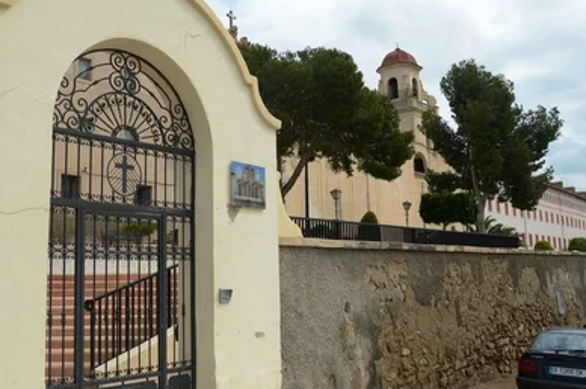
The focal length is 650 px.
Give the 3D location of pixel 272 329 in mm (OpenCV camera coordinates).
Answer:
(-253, 1627, 7908)

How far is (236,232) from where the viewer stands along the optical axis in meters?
7.53

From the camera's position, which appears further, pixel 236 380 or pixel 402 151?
pixel 402 151

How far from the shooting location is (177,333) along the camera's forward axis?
743 cm

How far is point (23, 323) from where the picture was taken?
17.8 ft

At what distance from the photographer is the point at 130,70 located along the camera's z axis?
22.6 feet

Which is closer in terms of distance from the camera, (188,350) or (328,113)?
(188,350)

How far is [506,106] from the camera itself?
3203 cm

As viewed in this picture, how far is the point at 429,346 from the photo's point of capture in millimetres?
11937

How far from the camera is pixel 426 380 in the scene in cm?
1170

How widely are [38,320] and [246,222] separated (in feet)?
9.24

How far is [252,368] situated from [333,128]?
16.7m

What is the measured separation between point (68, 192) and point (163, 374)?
7.23ft

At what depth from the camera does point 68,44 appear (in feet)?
19.6

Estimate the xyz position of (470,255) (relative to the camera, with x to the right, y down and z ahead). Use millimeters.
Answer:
(3787, 1300, 14304)

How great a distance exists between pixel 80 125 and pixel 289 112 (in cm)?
1692

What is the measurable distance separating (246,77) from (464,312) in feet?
26.0

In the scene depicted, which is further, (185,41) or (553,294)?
(553,294)

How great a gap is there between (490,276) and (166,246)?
9.94 metres

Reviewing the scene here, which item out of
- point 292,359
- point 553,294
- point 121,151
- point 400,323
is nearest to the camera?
point 121,151

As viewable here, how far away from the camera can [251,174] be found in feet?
25.5

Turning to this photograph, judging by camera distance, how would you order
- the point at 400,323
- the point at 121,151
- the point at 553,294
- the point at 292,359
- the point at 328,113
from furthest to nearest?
1. the point at 328,113
2. the point at 553,294
3. the point at 400,323
4. the point at 292,359
5. the point at 121,151

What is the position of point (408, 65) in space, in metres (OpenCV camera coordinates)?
(8.28, -9.31, 47.05)
